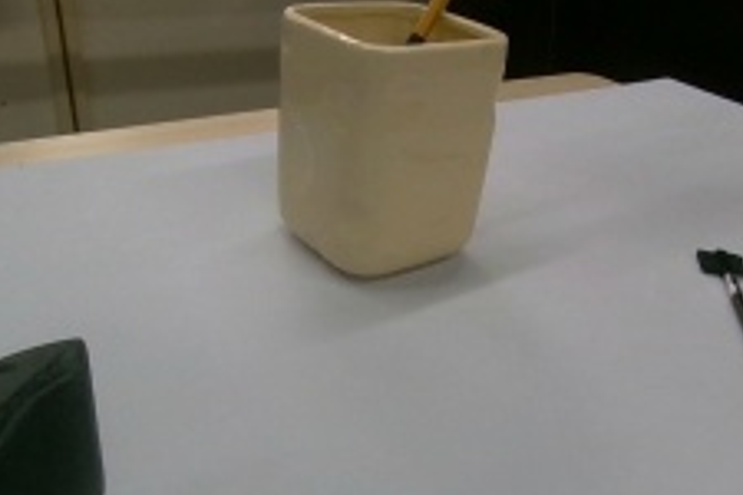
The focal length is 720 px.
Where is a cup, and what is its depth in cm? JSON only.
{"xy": [388, 100], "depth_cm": 28.8}
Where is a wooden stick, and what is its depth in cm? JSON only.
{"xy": [427, 21], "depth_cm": 34.2}
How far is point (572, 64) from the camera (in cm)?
150.2
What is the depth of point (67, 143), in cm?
50.9
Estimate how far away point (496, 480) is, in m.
0.24
